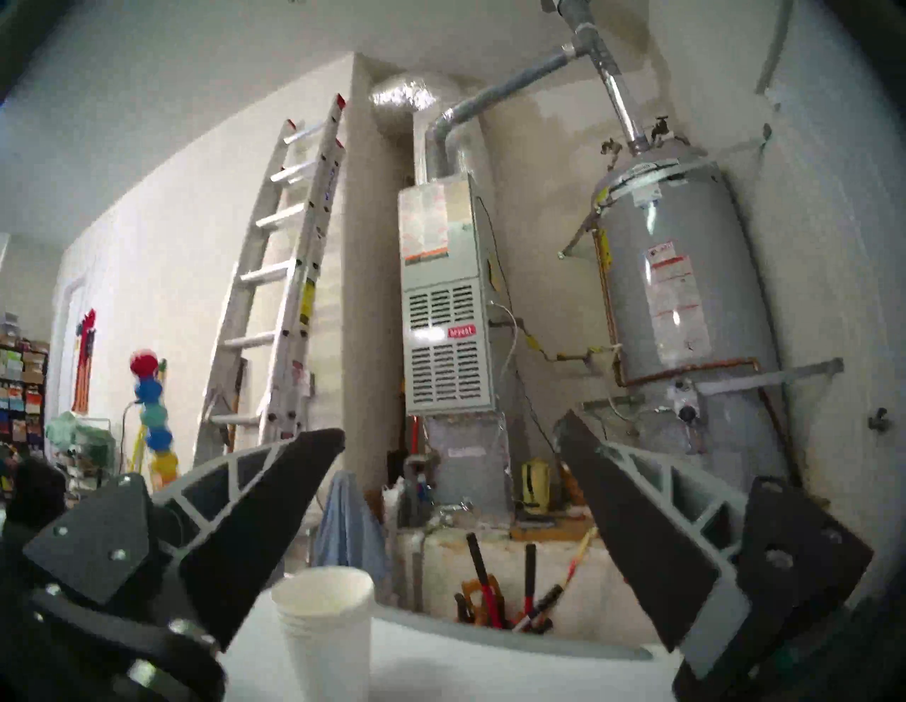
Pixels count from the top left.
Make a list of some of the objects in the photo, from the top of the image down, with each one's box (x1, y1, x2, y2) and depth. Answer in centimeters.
1. silver duct pipe: [557, 0, 649, 155], 139.6 cm
2. silver duct pipe: [424, 43, 582, 180], 158.9 cm
3. silver duct pipe: [369, 73, 494, 211], 194.0 cm
4. aluminum ladder: [192, 94, 345, 467], 171.0 cm
5. gray water heater: [595, 139, 787, 490], 118.8 cm
6. yellow container: [522, 458, 550, 514], 134.2 cm
7. blue cloth: [312, 470, 388, 584], 100.9 cm
8. white paper cup: [270, 566, 375, 702], 23.0 cm

